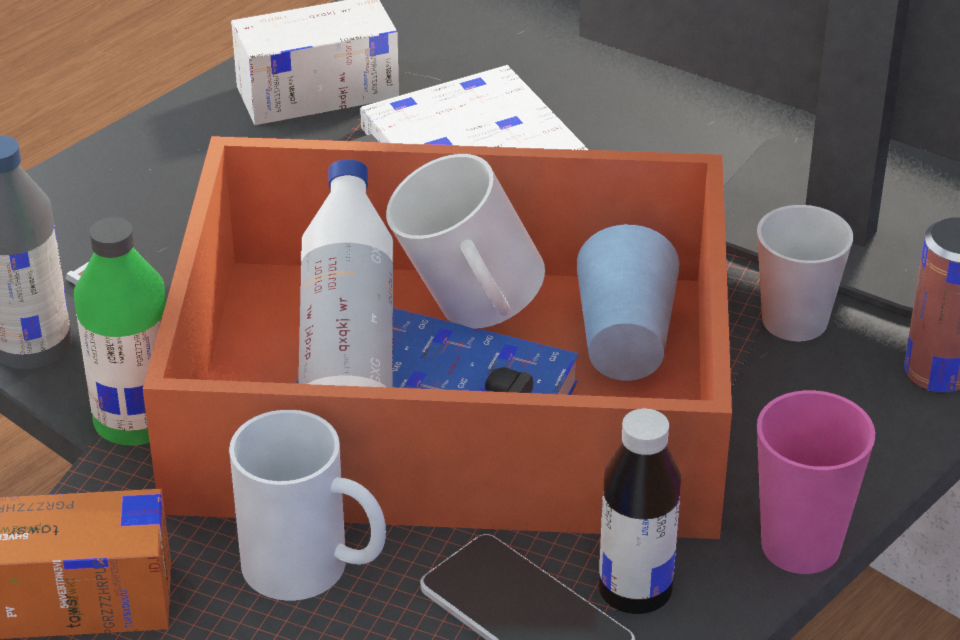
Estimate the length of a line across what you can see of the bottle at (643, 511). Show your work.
Physical size ≈ 5.0 cm
Edge pixels: (602, 509), (678, 513)
Apparent size = √((678 - 602)² + (513 - 509)²) = 76 px
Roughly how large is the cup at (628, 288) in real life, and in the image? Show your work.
Physical size ≈ 12.4 cm
Edge pixels: (628, 225), (628, 380)
Apparent size = 380 - 225 = 155 px
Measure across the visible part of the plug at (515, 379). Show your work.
Physical size ≈ 3.4 cm
Edge pixels: (486, 379), (532, 380)
Apparent size = √((532 - 486)² + (380 - 379)²) = 46 px
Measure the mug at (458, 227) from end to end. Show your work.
Physical size ≈ 13.3 cm
Edge pixels: (421, 167), (513, 315)
Apparent size = √((513 - 421)² + (315 - 167)²) = 174 px
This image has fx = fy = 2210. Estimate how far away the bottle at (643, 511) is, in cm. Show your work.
Distance from the camera = focal length × physical size / apparent size = 2210 × 5.0 / 76 = 145.4 cm
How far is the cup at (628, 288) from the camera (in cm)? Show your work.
Distance from the camera = focal length × physical size / apparent size = 2210 × 12.4 / 155 = 176.8 cm
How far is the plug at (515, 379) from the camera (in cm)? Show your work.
Distance from the camera = focal length × physical size / apparent size = 2210 × 3.4 / 46 = 163.3 cm
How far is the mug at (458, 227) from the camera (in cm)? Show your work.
Distance from the camera = focal length × physical size / apparent size = 2210 × 13.3 / 174 = 168.9 cm
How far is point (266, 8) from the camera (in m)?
3.44
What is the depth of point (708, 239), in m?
1.65
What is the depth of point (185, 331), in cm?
159.1
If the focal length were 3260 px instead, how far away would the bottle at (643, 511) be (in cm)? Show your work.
Distance from the camera = focal length × physical size / apparent size = 3260 × 5.0 / 76 = 214.5 cm
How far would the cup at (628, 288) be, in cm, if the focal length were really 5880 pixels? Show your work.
Distance from the camera = focal length × physical size / apparent size = 5880 × 12.4 / 155 = 470.4 cm
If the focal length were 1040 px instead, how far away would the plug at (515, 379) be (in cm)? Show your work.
Distance from the camera = focal length × physical size / apparent size = 1040 × 3.4 / 46 = 76.9 cm
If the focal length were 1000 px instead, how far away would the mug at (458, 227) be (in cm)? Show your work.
Distance from the camera = focal length × physical size / apparent size = 1000 × 13.3 / 174 = 76.4 cm
